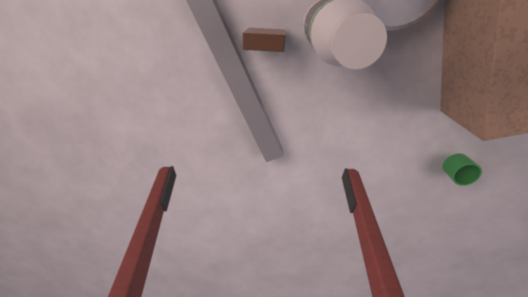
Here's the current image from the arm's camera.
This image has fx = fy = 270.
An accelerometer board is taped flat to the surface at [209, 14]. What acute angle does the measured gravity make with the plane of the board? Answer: roughly 90°
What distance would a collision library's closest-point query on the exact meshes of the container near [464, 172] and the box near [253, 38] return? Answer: roughly 10 inches
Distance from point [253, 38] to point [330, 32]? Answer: roughly 3 inches
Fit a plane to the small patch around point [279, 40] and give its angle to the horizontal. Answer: roughly 1°
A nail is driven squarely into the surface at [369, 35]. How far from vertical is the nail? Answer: roughly 0°
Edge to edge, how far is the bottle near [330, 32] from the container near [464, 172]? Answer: roughly 8 inches
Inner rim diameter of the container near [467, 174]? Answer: roughly 1 inch
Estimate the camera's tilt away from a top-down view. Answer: roughly 29°
